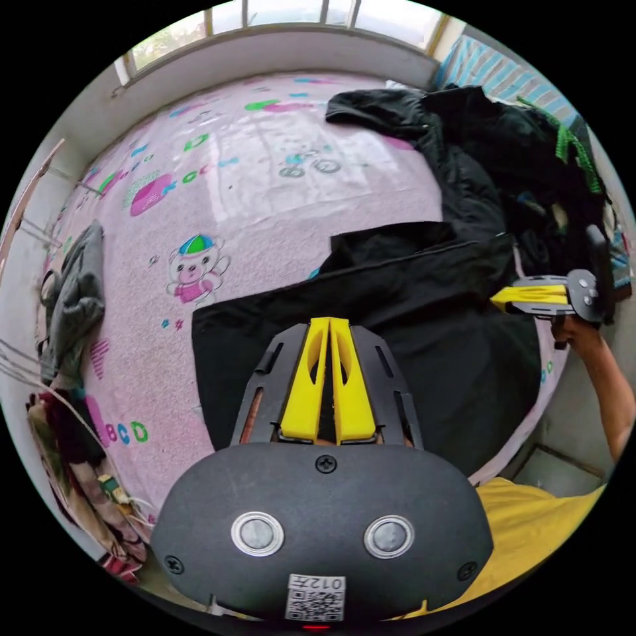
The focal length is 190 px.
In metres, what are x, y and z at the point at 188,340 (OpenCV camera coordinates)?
(-0.190, 0.025, 0.227)

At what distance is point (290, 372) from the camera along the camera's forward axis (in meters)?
0.083

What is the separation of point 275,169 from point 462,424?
1.756 feet

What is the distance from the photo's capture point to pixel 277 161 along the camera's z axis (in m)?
0.292

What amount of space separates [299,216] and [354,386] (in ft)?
0.927

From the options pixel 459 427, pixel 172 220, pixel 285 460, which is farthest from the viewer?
pixel 172 220

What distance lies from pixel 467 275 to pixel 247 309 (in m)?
0.306

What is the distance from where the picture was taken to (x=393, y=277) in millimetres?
211

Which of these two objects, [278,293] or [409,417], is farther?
[278,293]

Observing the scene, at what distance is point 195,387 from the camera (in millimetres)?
217

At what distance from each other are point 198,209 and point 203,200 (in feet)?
0.072

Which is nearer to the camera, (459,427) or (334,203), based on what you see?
(459,427)

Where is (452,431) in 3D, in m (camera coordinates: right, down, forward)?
(0.178, 0.148, 0.190)

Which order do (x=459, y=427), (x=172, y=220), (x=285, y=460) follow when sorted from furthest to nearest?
(x=172, y=220) > (x=459, y=427) > (x=285, y=460)

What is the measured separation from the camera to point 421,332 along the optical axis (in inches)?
8.49

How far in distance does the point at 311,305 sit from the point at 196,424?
236 millimetres

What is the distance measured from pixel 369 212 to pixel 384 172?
14.3 cm

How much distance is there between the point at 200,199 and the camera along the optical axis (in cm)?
26.6

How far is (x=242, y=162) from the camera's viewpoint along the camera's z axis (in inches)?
11.29

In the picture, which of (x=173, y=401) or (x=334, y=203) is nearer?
(x=173, y=401)

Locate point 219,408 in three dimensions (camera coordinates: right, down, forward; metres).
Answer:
(-0.114, 0.096, 0.178)

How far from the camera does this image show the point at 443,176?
0.965 feet

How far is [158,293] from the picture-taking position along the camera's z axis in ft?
0.763
